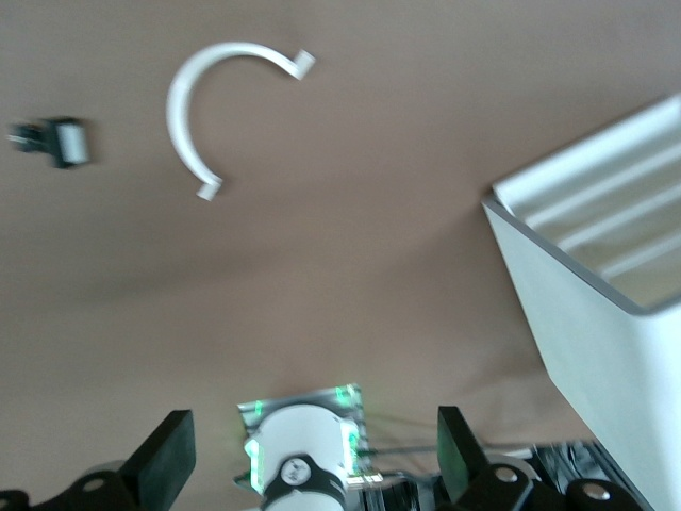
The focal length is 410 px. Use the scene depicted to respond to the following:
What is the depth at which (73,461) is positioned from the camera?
0.67m

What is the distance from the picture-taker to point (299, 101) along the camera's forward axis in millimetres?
465

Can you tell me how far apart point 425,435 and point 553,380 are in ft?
0.79

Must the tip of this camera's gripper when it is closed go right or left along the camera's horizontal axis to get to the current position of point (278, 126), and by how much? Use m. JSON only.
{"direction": "left", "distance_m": 0.065}

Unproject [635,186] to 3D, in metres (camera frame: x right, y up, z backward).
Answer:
(0.381, 0.096, -0.533)

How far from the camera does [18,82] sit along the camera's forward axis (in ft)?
1.40

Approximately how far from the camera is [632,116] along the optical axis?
512 millimetres

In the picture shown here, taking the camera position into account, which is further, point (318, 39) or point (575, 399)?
point (575, 399)

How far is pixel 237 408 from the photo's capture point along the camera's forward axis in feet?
2.15

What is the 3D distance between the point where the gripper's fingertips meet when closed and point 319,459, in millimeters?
500

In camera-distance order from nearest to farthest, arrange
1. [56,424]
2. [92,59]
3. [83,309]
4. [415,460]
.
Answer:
1. [92,59]
2. [83,309]
3. [56,424]
4. [415,460]

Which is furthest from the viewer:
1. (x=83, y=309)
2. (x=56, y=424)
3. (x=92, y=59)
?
(x=56, y=424)

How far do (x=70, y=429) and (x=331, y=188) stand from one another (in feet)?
1.82

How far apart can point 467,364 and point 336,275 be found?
278mm

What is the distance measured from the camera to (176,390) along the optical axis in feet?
2.05

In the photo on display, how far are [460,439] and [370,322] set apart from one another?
1.603 ft

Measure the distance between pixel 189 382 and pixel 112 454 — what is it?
20.2 centimetres

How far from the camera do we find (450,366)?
669mm

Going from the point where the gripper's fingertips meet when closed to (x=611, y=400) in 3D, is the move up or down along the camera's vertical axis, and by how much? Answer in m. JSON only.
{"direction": "down", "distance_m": 0.080}

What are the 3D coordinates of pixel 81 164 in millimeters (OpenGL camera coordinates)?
(-299, 109, -465)

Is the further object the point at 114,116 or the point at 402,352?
the point at 402,352

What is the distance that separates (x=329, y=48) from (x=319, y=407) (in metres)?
0.52

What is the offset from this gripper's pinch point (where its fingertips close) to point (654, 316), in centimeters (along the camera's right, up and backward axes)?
(21.9, 2.4, -10.9)

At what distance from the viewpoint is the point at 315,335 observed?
61.1 cm

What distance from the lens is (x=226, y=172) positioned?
0.49m

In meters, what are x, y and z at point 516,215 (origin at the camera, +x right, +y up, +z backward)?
(0.225, 0.058, -0.535)

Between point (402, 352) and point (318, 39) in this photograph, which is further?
point (402, 352)
